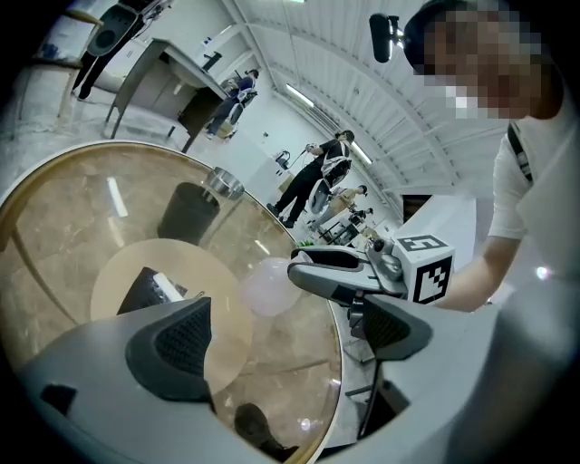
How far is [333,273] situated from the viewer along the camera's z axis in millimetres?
138

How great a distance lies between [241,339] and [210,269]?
0.779ft

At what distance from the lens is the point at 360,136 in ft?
10.032

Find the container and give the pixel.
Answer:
[265, 285]

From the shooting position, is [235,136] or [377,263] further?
[235,136]

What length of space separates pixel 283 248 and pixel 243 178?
1761mm

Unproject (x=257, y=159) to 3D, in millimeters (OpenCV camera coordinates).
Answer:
(-459, -1014, 1770)

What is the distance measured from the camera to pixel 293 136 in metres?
4.423

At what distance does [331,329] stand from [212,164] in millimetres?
2032

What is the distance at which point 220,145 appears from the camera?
257.7 cm

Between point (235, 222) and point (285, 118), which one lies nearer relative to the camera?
point (235, 222)

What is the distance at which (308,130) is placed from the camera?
14.054 ft

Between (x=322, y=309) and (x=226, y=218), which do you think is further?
(x=226, y=218)

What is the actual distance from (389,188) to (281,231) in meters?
4.760

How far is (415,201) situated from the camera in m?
2.893

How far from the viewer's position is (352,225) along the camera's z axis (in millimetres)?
2650

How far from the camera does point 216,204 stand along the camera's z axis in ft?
1.132

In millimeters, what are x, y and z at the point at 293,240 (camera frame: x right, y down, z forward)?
(9, 30, 477)
